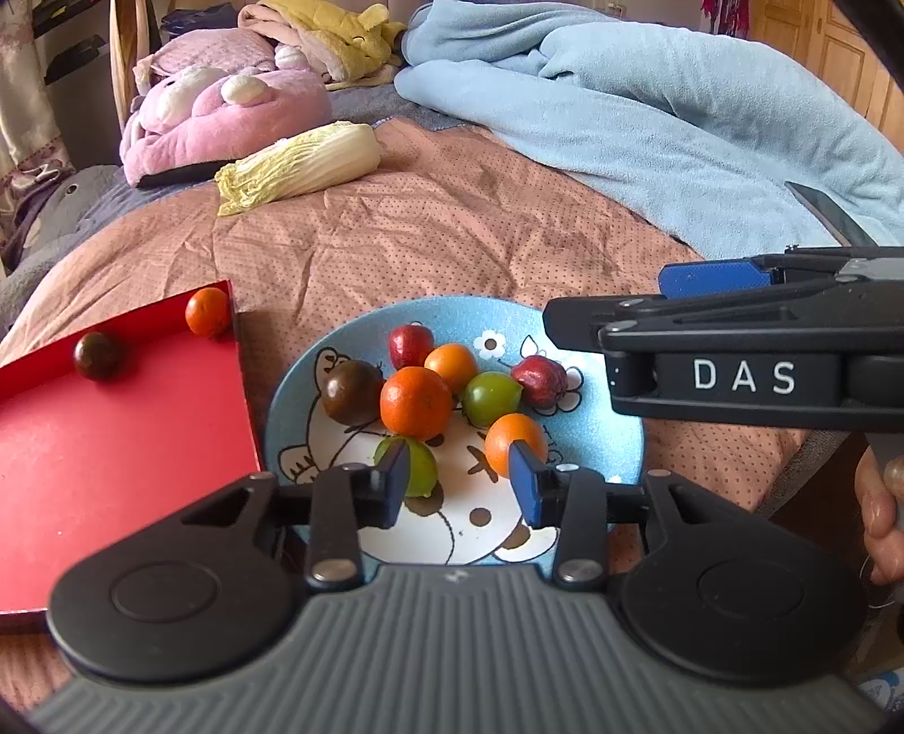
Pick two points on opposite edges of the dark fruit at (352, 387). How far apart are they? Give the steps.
Real span ≈ 3.7 cm
Edges: (348, 425), (356, 360)
Apparent span = sqrt((356 - 348)^2 + (425 - 360)^2) = 65 px
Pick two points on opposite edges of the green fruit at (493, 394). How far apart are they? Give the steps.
Real span ≈ 3.3 cm
Edges: (464, 411), (517, 382)
Apparent span = sqrt((517 - 464)^2 + (411 - 382)^2) = 60 px
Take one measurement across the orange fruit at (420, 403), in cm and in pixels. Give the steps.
Real span ≈ 3.9 cm
Edges: (381, 391), (451, 413)
Apparent span = sqrt((451 - 381)^2 + (413 - 391)^2) = 73 px
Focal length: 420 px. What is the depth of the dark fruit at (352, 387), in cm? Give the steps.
Depth = focal length * real span / apparent span = 420 * 3.7 / 65 = 23.9 cm
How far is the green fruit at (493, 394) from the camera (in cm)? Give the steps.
Depth = focal length * real span / apparent span = 420 * 3.3 / 60 = 23.1 cm
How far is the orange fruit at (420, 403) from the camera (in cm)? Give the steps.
Depth = focal length * real span / apparent span = 420 * 3.9 / 73 = 22.4 cm
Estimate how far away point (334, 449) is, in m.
0.228
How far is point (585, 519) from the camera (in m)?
0.076
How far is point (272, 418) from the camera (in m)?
0.211
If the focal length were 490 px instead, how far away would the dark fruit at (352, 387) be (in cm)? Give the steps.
Depth = focal length * real span / apparent span = 490 * 3.7 / 65 = 27.9 cm
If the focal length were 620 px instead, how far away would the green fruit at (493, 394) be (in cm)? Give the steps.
Depth = focal length * real span / apparent span = 620 * 3.3 / 60 = 34.1 cm
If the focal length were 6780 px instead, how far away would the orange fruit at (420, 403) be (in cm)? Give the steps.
Depth = focal length * real span / apparent span = 6780 * 3.9 / 73 = 362.2 cm
